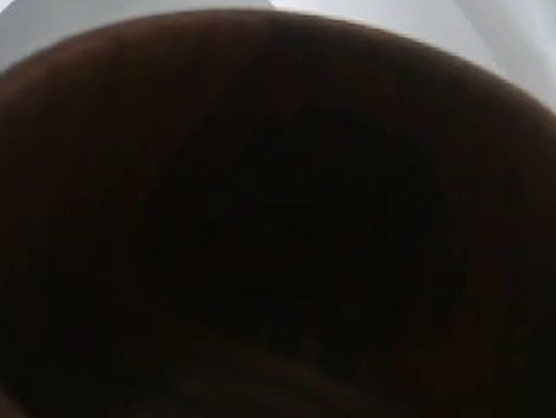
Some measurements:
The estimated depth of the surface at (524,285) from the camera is 4.1 inches.
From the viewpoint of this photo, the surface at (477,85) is 4.1 inches away.
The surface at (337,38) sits 4.2 inches from the camera.
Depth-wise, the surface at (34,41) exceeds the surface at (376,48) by 14.4 inches.
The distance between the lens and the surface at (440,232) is 4.5 inches.
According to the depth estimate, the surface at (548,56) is 16.4 inches from the camera.
